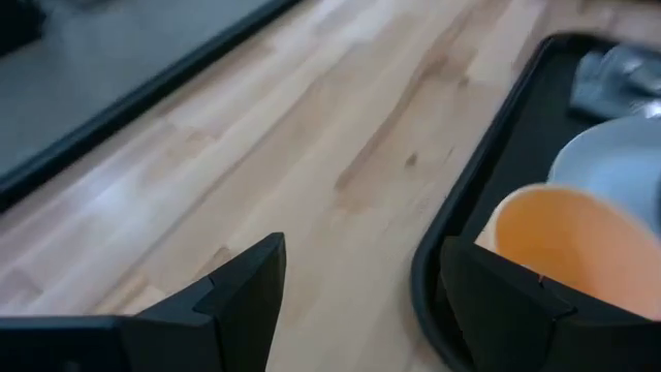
the cup horizontal side vs hand ... Right.
